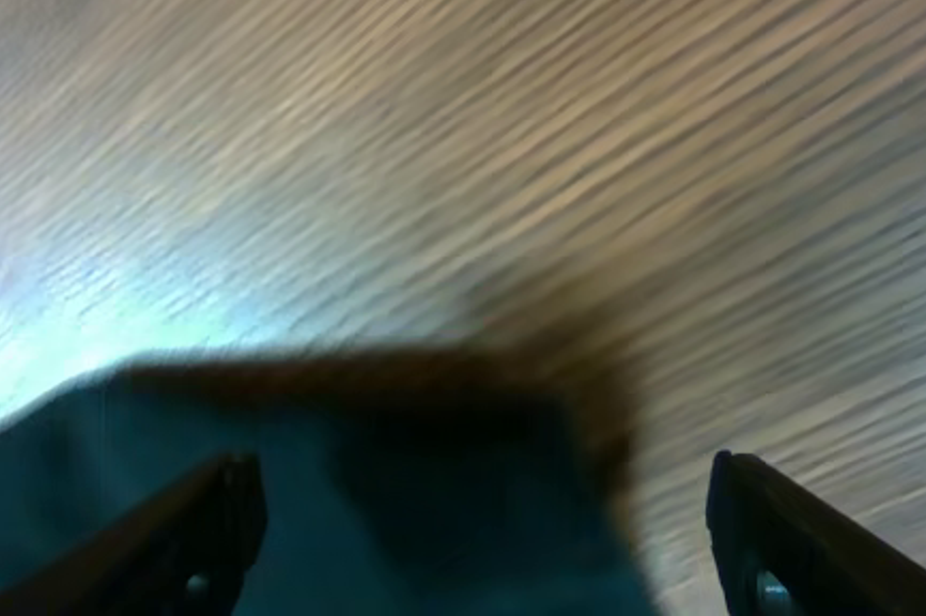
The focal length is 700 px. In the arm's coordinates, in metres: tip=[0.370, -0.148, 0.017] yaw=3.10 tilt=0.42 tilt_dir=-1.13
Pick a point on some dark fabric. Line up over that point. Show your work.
Dark fabric: at (437, 518)
Spot straight below the gripper: (517, 419)
Error right in the image ≈ -0.015 m
Error up in the image ≈ -0.021 m
Image right, in the arm's axes = (cos(yaw), sin(yaw)) = (cos(3.10), sin(3.10)) = (-0.999, 0.042)
Image up, in the arm's axes = (-sin(yaw), cos(yaw)) = (-0.042, -0.999)
Move = error right * image right + error up * image up = -0.015 * (-0.999, 0.042) + (-0.021) * (-0.042, -0.999) = (0.016, 0.020) m
Target = tip + move = (0.370, -0.148) + (0.016, 0.020) = (0.386, -0.128) m
Distance to move = sqrt(0.016^2 + 0.020^2) = 0.026 m
Lined up to begin with (within 0.02 m)? 0.026 >= 0.02, so no
